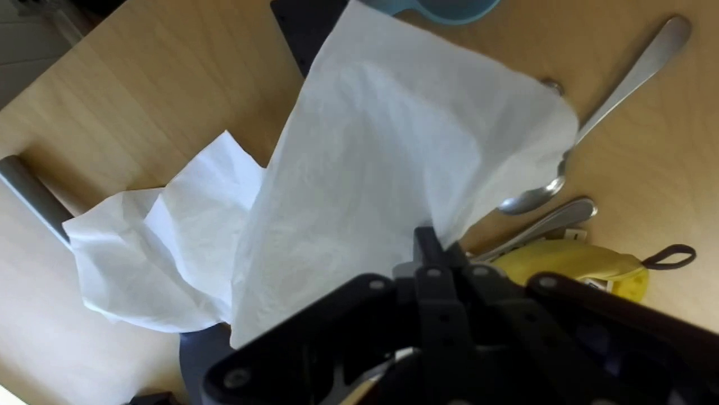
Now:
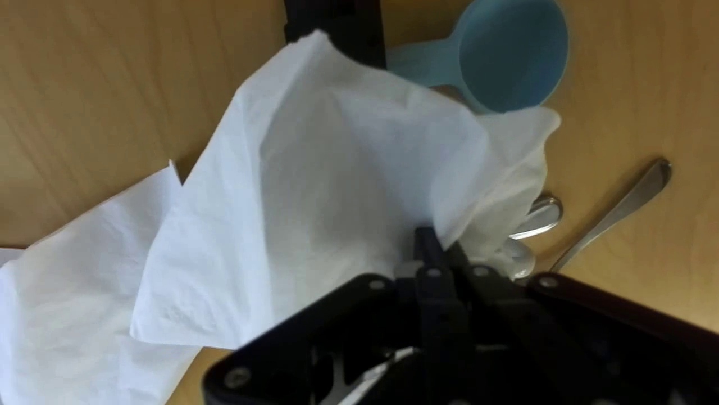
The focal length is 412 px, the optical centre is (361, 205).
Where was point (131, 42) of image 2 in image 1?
[193, 40]
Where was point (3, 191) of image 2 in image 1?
[151, 153]
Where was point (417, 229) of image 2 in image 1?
moved
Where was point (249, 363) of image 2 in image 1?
on the gripper
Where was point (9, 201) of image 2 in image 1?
[156, 158]
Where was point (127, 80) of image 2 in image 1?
[197, 66]
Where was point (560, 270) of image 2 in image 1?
[579, 149]
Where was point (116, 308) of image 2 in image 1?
[227, 218]
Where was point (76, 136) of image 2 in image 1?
[179, 110]
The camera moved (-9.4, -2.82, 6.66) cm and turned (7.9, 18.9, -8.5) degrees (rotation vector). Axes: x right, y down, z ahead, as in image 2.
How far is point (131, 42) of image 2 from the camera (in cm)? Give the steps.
Same point in image 1: (193, 40)
Lens distortion: small
Corrected for the turn = (193, 40) rotated by (-7.9, -18.9, 8.5) degrees = (48, 40)
Disparity in x = 48 − 131 = -83 px
Pixels from centre = 48 − 361 = -313 px
Depth = (focal length × move right − pixels from centre × move ahead) / disparity = (412 × (-9.4) − (-313) × 6.66) / (-83) = (-3872.8 − (-2084.58)) / (-83) = -1788.22 / (-83) = 21.5 cm
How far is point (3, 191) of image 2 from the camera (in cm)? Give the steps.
Same point in image 1: (151, 153)
Lens distortion: small
Corrected for the turn = (151, 153) rotated by (-7.9, -18.9, 8.5) degrees = (-48, 154)
Disparity in x = -48 − 3 = -51 px
Pixels from centre = -48 − 361 = -409 px
Depth = (focal length × move right − pixels from centre × move ahead) / disparity = (412 × (-9.4) − (-409) × 6.66) / (-51) = (-3872.8 − (-2723.94)) / (-51) = -1148.86 / (-51) = 22.5 cm
